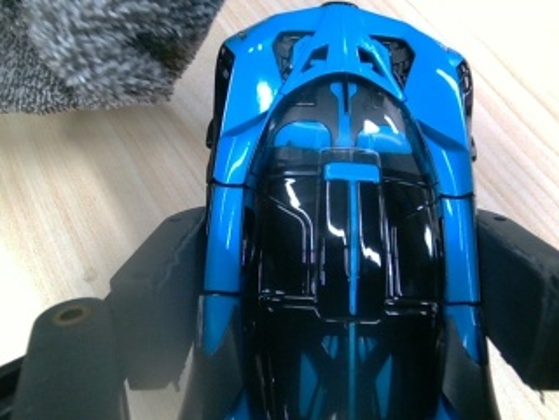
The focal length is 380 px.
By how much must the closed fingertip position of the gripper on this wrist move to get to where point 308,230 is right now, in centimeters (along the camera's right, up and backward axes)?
(-0.9, 0.2, 3.5)

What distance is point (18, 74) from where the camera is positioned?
0.14m

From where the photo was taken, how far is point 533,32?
0.627ft

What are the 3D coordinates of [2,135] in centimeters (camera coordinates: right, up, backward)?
(-13.7, 3.7, -19.4)

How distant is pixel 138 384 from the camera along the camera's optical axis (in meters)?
0.07

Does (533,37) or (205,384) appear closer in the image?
(205,384)

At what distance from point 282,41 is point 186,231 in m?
0.05

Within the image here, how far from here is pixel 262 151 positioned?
0.266 feet

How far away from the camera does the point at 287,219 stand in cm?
7.8

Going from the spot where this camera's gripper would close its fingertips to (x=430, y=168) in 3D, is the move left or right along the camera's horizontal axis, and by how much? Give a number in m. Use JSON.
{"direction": "right", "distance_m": 0.017}

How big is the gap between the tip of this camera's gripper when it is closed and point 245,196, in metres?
0.04

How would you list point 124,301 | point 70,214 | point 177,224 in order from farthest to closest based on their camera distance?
1. point 70,214
2. point 177,224
3. point 124,301

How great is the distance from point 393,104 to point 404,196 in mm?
21

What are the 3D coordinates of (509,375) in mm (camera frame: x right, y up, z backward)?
(86, -62, -136)

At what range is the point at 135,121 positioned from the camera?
19.1 centimetres

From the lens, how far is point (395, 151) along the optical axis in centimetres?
7.9

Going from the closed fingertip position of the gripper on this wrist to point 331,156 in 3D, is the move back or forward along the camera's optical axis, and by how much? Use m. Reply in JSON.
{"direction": "back", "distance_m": 0.033}

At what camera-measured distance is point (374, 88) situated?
0.271ft

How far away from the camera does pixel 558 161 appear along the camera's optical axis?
0.17 metres

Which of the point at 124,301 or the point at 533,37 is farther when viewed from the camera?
the point at 533,37

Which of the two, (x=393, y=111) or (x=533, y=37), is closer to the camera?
(x=393, y=111)

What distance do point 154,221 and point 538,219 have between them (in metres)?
0.17

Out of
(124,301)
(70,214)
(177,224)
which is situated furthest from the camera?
(70,214)

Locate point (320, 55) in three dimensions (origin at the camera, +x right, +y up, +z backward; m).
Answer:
(0.009, 0.035, -0.086)

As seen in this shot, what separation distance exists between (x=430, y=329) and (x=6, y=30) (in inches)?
6.44

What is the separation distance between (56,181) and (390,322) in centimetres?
17.1

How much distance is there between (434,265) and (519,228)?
0.02 metres
